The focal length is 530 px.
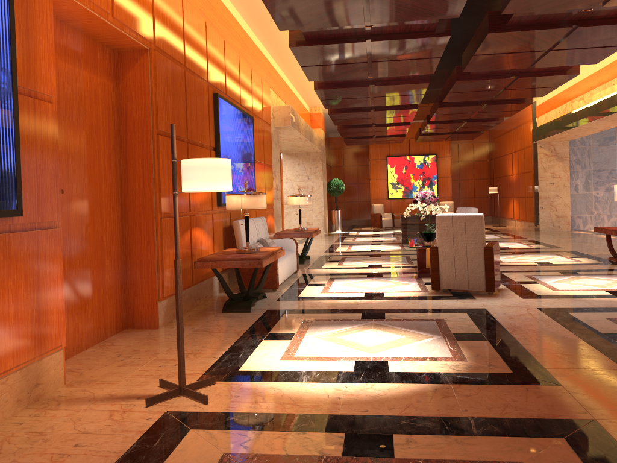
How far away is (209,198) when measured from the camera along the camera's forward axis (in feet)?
21.6

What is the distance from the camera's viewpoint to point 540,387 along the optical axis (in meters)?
3.21

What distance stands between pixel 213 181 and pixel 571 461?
7.40 ft

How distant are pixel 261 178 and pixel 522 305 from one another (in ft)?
17.2

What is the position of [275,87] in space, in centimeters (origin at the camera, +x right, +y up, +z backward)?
(-70, 261, -1132)

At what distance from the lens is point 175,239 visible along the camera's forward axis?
3249mm

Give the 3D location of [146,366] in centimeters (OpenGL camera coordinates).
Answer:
(-118, -114, -388)

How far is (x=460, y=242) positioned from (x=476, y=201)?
58.8 feet

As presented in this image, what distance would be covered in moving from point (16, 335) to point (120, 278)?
201 centimetres

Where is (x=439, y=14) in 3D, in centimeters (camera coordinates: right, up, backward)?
(152, 227, -619)

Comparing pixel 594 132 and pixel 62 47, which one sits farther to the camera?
pixel 594 132

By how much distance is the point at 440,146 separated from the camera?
838 inches

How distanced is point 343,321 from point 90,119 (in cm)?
293

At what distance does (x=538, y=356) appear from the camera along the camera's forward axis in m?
3.82

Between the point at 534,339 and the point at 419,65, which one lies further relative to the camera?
the point at 419,65

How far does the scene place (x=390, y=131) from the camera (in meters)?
17.0

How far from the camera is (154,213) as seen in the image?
5056 millimetres

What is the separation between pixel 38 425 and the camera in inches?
113

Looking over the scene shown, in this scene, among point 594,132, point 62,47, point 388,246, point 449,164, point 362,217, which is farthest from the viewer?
point 362,217

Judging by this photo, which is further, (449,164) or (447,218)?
(449,164)

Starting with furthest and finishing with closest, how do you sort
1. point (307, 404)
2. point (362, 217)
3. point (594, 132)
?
1. point (362, 217)
2. point (594, 132)
3. point (307, 404)

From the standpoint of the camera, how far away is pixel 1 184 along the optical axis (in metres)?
2.86

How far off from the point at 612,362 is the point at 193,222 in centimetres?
418
